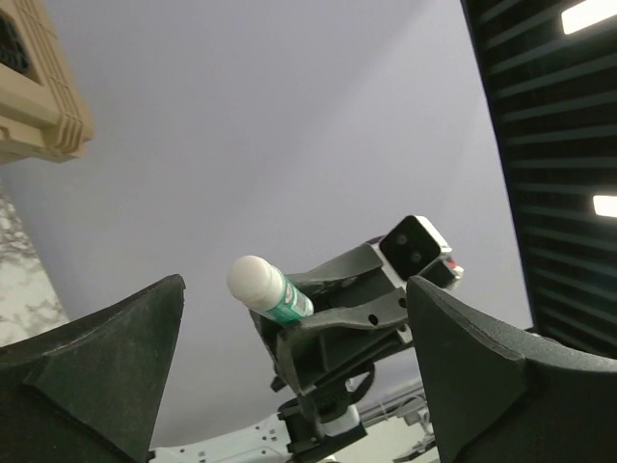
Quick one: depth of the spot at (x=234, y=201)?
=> The depth is 760 mm.
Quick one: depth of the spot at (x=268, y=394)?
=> The depth is 837 mm.
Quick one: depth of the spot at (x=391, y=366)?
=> The depth is 871 mm.
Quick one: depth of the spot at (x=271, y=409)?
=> The depth is 841 mm.
